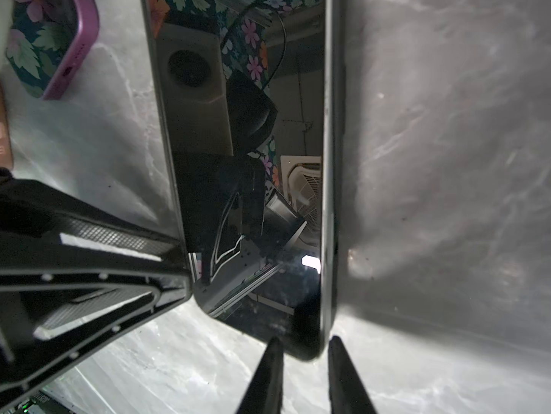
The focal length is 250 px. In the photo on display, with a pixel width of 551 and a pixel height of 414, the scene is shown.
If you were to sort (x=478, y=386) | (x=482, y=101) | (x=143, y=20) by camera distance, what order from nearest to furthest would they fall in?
(x=482, y=101)
(x=478, y=386)
(x=143, y=20)

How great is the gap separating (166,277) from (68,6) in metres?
0.119

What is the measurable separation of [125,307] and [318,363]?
0.310 ft

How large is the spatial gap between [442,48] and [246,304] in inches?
4.39

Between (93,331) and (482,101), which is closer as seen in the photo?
(482,101)

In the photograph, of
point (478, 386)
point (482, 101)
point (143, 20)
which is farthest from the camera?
point (143, 20)

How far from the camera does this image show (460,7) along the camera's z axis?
5.9cm

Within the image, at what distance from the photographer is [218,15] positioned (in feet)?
0.288

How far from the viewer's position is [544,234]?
63 millimetres

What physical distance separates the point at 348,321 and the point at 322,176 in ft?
0.200

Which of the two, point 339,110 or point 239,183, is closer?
point 339,110

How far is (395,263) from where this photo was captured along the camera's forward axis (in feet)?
0.285

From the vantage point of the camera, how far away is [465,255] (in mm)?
75

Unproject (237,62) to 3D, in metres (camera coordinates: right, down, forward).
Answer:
(-0.012, -0.046, 0.088)

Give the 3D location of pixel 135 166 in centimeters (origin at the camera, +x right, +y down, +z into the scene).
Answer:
(-7.2, -2.0, 14.1)

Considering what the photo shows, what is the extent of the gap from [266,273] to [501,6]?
0.103m

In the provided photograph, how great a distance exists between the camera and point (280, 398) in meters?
0.073

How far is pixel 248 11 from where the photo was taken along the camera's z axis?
0.082 metres

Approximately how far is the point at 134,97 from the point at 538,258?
164 mm

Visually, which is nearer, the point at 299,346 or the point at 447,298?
the point at 447,298

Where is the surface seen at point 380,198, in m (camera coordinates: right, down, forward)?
(0.036, -0.003, 0.083)

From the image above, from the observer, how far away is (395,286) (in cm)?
9.0

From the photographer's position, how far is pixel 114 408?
0.907ft
